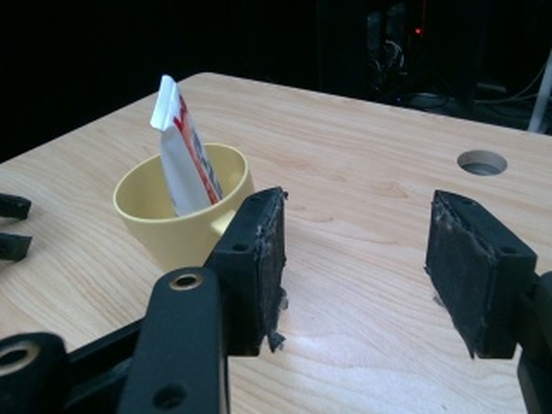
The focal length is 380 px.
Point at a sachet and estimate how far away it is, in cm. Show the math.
Position in the image: (185, 159)
Opposite edges: (160, 87), (201, 210)
Size in the image = √((201 - 160)² + (210 - 87)²) = 130 px
Real size ≈ 6.8 cm
Depth = focal length × real size / size in the image = 380 × 6.8 / 130 = 19.9 cm
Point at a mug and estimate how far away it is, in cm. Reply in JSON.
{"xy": [168, 238], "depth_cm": 21.5}
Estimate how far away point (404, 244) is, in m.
0.32
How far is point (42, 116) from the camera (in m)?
0.83
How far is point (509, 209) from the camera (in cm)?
33.4
